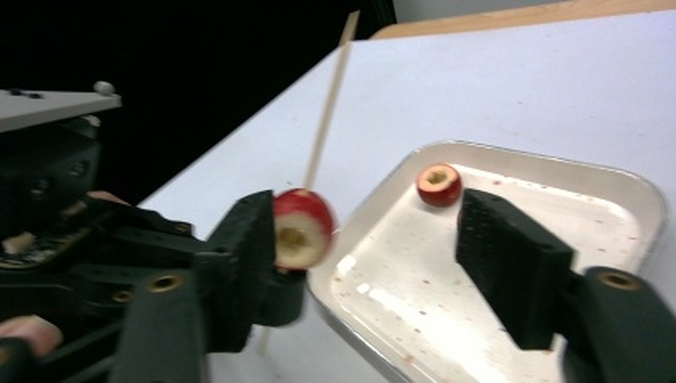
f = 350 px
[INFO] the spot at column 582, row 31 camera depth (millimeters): 316
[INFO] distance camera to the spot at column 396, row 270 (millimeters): 212
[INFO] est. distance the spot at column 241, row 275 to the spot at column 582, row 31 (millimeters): 383
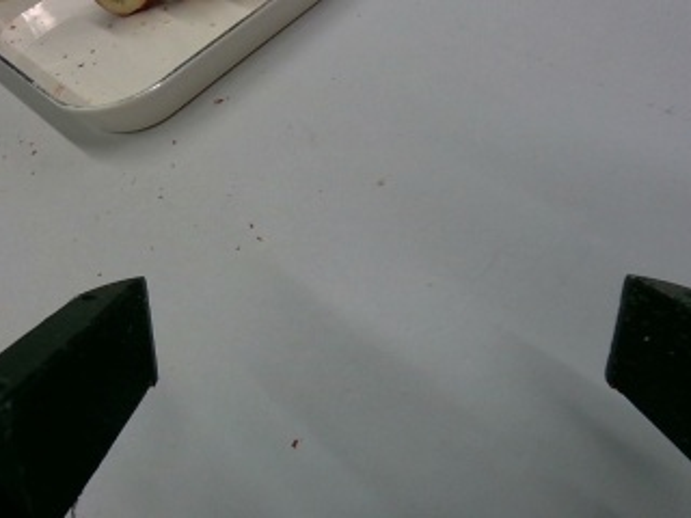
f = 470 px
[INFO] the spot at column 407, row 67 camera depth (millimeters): 182
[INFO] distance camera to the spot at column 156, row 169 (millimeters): 171
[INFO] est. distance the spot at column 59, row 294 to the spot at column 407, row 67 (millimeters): 147
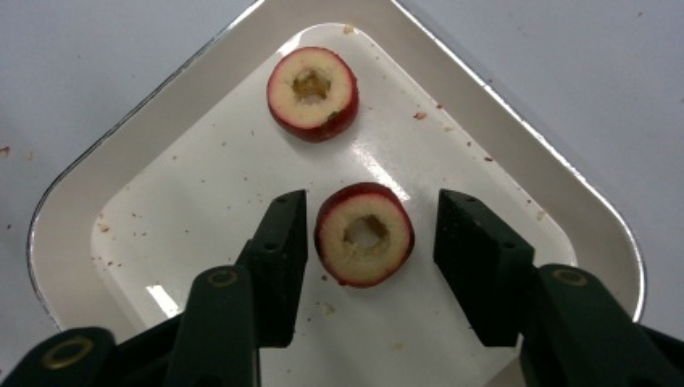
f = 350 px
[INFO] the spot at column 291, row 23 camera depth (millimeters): 128
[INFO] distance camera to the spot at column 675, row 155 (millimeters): 114
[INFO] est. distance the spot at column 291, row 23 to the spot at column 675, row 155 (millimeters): 138
